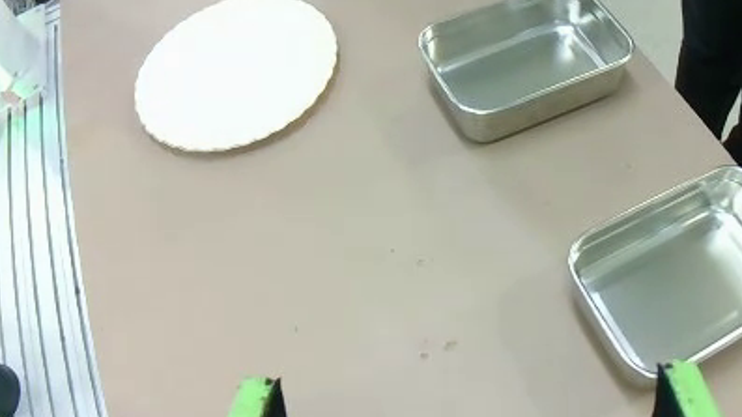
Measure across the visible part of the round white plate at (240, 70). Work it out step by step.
Real size ≈ 22.3 cm
Edge pixels: (141, 120), (330, 26)
Size in the image = sqrt((330 - 141)^2 + (120 - 26)^2) = 211 px
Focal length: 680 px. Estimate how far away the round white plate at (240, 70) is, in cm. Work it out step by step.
Distance = focal length * real size / size in the image = 680 * 22.3 / 211 = 71.9 cm
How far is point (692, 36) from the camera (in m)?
1.15
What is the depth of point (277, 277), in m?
0.56
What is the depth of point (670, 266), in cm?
53.4
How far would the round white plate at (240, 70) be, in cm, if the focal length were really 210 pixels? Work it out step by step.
Distance = focal length * real size / size in the image = 210 * 22.3 / 211 = 22.2 cm
